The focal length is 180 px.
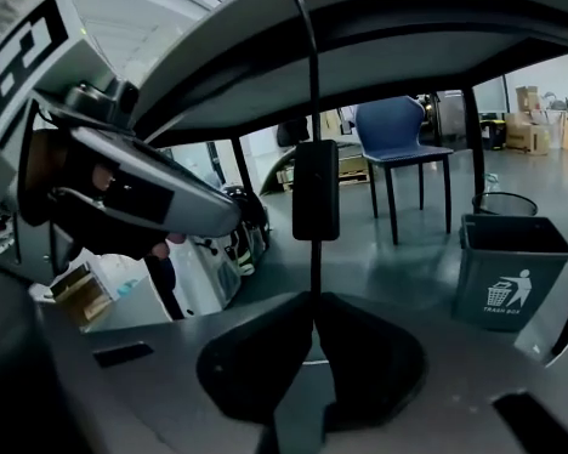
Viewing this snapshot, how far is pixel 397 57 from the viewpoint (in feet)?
0.79

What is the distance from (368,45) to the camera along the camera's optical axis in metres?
0.20

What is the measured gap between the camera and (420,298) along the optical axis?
0.50 m

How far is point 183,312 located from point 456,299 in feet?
3.03

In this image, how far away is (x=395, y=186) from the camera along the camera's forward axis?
1523 millimetres

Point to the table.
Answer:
(408, 9)

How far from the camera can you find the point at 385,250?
0.79 metres

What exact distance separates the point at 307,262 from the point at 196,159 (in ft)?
14.94

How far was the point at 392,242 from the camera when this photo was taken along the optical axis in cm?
82.0

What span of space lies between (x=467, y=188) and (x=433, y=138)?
2.28 meters

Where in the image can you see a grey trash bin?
(513,267)

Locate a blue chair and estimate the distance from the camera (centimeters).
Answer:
(396, 136), 88.6 centimeters

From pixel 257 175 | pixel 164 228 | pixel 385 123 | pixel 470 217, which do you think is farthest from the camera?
pixel 257 175

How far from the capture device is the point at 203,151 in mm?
4350

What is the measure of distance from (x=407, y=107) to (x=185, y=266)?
54.60 inches

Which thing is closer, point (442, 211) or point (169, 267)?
point (169, 267)

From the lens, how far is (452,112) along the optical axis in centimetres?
201.6

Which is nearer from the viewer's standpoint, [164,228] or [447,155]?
[164,228]

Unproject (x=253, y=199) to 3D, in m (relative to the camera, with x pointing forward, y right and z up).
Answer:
(1.090, -0.186, 0.160)

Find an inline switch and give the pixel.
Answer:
[316,188]

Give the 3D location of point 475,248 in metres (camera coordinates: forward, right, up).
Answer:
(0.355, 0.533, -0.081)
